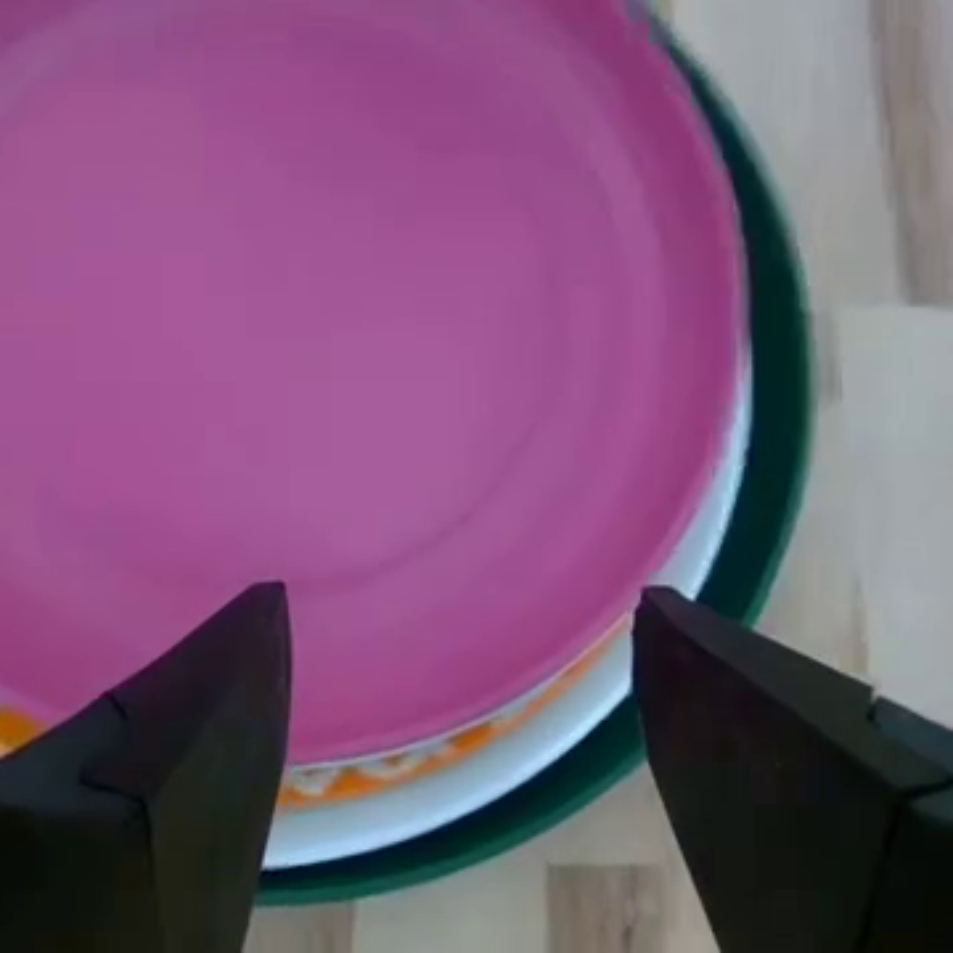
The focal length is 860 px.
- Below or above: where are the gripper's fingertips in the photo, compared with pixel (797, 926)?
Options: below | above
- above
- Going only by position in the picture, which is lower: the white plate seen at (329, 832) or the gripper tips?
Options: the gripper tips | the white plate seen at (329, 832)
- the white plate seen at (329, 832)
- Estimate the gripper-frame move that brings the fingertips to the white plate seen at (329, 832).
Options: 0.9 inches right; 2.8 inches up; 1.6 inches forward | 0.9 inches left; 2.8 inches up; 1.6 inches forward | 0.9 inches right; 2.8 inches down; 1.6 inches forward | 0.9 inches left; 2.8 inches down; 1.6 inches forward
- 0.9 inches left; 2.8 inches down; 1.6 inches forward
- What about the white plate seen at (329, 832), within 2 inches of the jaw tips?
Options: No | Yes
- No
